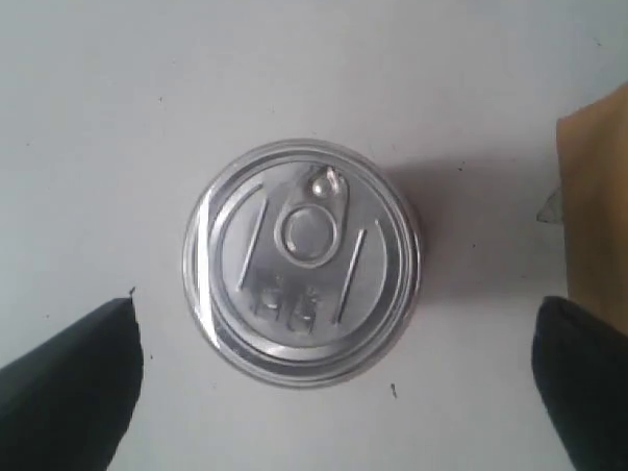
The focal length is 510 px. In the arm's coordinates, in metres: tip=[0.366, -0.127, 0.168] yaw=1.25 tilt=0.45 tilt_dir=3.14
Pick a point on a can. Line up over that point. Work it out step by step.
Can: pixel (303, 264)
Going straight down, the gripper lands at: (353, 312)
Offset right in the image ≈ -0.015 m
Offset up in the image ≈ 0.014 m
Image right, in the arm's axes = (cos(yaw), sin(yaw)) = (cos(1.25), sin(1.25)) = (0.315, 0.949)
Image up, in the arm's axes = (-sin(yaw), cos(yaw)) = (-0.949, 0.315)
Move = offset right × image right + offset up × image up = -0.015 × (0.315, 0.949) + 0.014 × (-0.949, 0.315) = (-0.018, -0.010) m
Target = tip + move = (0.366, -0.127) + (-0.018, -0.010) = (0.348, -0.137) m
Length of the move = √((-0.018)² + (-0.010)²) = 0.021 m
Lined up before the move (within 0.02 m)? 0.021 ≥ 0.02, so no
